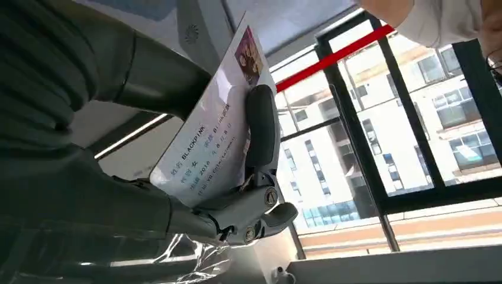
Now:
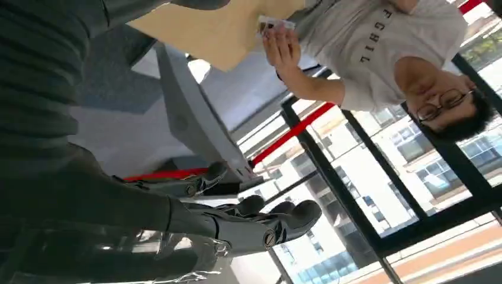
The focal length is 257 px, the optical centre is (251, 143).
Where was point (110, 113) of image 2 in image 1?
[123, 15]
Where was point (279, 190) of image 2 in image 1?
[297, 129]
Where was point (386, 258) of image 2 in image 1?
[387, 216]
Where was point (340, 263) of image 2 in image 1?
[344, 210]
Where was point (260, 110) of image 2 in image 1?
[293, 41]
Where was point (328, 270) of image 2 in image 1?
[331, 213]
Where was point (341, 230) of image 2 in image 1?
[352, 181]
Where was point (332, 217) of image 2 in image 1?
[347, 167]
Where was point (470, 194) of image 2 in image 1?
[499, 174]
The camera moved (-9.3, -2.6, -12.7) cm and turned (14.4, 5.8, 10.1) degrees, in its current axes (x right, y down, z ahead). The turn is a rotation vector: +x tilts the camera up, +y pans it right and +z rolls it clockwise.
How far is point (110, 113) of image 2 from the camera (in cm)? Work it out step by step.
In image 1: (123, 15)
Lens distortion: small
With the camera's turn undone = (123, 15) rotated by (-14.4, -5.8, -10.1) degrees = (86, 108)
Disparity in x = 86 - 110 = -24 px
Pixels from centre = 86 - 251 = -165 px
Depth = (focal length · move right - pixels from centre · move ahead) / disparity = (257 · (-9.3) - (-165) · (-12.7)) / (-24) = (-2390.1 - 2095.5) / (-24) = -4485.6 / (-24) = 186.9 cm
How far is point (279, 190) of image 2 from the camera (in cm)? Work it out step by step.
In image 1: (297, 129)
Lens distortion: small
With the camera's turn undone = (297, 129) rotated by (-14.4, -5.8, -10.1) degrees = (274, 188)
Disparity in x = 274 - 279 = -5 px, too small to triangulate
Estimated depth ≈ 392.7 cm
